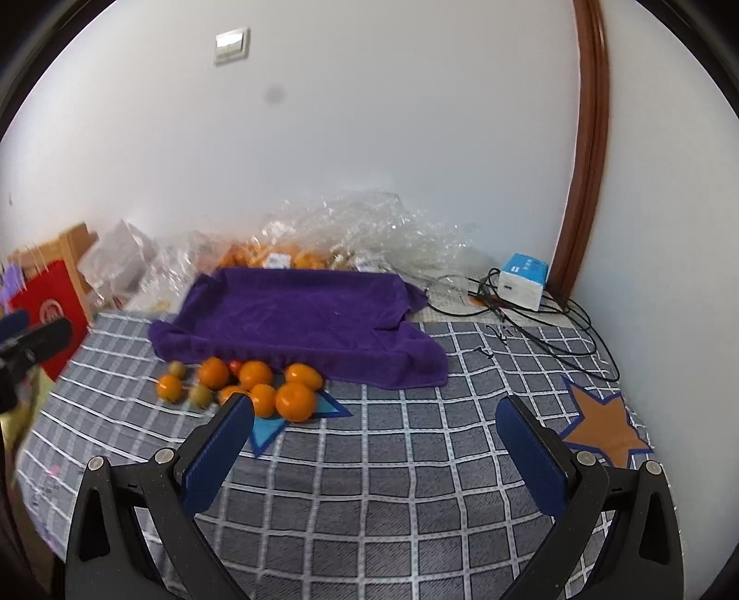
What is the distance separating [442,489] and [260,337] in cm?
29.6

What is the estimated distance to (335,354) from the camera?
12.28 inches

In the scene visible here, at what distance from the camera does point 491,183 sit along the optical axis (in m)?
0.523

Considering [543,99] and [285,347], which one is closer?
[285,347]

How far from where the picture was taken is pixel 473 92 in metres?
0.417

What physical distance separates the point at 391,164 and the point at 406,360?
40.8cm

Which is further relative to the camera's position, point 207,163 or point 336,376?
point 207,163

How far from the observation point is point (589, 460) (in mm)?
57

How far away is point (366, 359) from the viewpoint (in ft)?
1.027

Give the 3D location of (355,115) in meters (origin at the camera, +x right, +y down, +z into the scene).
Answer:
(-0.039, -0.392, 0.462)

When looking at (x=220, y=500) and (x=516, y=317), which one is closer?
(x=220, y=500)

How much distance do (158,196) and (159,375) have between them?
21.33 inches

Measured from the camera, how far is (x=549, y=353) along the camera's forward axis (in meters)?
0.377

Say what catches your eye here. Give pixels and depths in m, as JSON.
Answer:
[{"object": "purple towel-lined tray", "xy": [295, 318], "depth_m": 0.411}]

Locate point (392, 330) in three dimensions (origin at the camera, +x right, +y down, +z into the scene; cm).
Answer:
(2.4, 2.3, 39.2)

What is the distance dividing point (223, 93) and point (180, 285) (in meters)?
0.431

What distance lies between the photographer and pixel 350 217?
1.800 ft

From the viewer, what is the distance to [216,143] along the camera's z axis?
481mm
